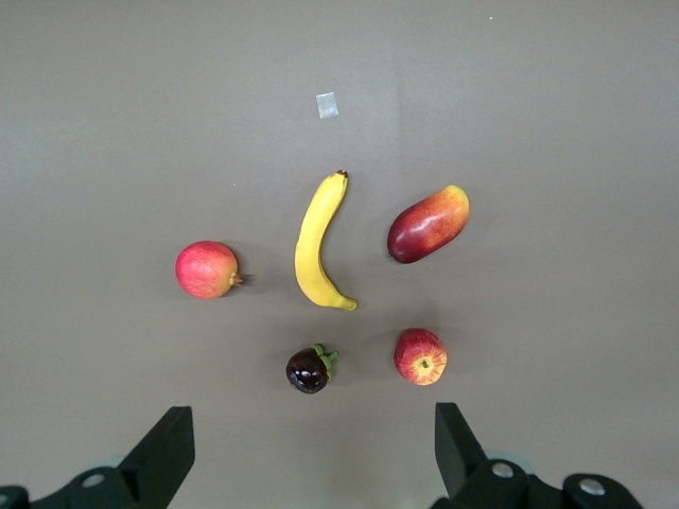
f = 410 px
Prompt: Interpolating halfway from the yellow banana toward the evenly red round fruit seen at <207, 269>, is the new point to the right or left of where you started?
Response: Left

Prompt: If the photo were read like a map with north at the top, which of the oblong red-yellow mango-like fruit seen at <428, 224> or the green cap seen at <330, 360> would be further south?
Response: The green cap

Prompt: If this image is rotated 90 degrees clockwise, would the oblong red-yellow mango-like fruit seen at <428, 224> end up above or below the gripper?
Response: Below

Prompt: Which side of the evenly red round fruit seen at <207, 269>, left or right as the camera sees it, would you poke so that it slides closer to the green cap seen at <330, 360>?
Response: Left

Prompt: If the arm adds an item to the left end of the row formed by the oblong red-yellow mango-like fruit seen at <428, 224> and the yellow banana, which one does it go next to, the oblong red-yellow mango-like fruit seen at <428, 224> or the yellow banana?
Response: The yellow banana

